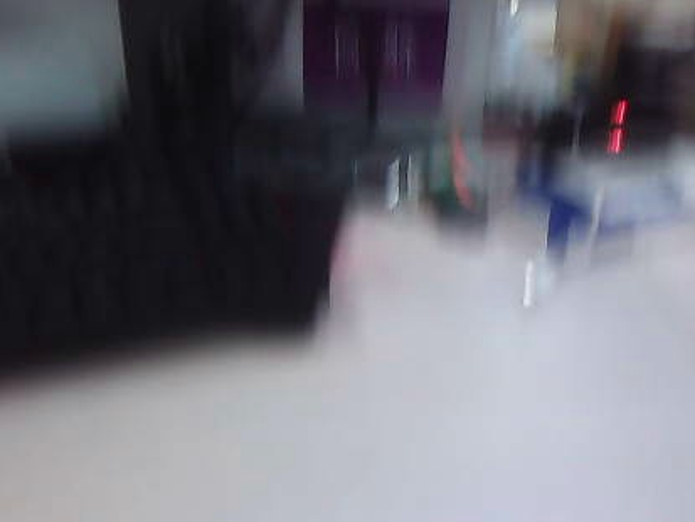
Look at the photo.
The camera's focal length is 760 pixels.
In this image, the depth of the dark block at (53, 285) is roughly 42.9cm.
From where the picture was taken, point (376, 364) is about 44.9cm away.
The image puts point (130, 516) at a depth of 34.6cm.
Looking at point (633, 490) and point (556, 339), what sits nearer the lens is point (633, 490).
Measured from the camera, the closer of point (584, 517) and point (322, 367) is point (584, 517).
